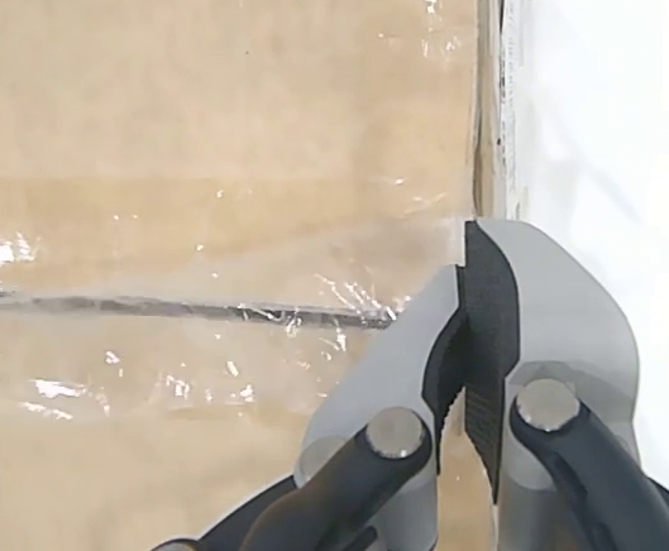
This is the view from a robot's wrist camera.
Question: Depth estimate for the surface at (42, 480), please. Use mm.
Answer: 198 mm

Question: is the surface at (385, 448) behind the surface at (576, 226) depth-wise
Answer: No

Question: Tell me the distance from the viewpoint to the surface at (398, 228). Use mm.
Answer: 128 mm

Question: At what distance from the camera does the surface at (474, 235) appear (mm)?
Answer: 111 mm

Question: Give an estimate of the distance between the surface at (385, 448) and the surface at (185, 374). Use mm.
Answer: 86 mm

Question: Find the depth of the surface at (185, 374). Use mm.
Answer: 159 mm

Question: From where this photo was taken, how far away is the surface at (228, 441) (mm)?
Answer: 162 mm

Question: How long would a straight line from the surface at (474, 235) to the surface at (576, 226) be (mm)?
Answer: 198 mm

